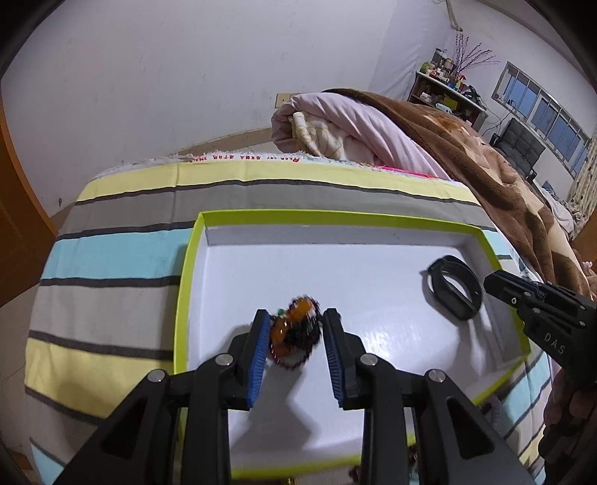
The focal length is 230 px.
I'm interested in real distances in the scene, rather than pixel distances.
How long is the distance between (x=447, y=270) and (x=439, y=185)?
16.9cm

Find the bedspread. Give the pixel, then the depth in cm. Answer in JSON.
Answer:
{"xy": [112, 257], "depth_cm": 14.0}

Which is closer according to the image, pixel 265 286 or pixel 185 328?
pixel 185 328

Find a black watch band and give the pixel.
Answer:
(453, 287)

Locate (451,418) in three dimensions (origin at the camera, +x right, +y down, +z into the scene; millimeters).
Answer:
(50, 51, 46)

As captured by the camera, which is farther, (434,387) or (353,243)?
(353,243)

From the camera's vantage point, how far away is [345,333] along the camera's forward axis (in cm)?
9.4

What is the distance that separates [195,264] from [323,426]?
12.2 centimetres

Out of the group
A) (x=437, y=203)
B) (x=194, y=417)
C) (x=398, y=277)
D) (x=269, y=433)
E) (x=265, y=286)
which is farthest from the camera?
(x=437, y=203)

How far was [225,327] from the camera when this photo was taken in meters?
0.131

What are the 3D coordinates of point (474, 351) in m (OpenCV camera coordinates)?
(0.158, 0.083, 0.142)

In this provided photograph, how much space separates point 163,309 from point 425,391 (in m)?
0.149

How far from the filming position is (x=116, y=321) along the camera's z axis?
11.6 cm

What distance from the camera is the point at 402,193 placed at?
0.811 ft

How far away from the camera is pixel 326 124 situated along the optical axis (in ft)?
1.478

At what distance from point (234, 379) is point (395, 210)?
0.223 m

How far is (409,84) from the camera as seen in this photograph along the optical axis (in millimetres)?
1458

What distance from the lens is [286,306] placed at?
145 mm

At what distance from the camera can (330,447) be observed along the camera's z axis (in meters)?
0.096
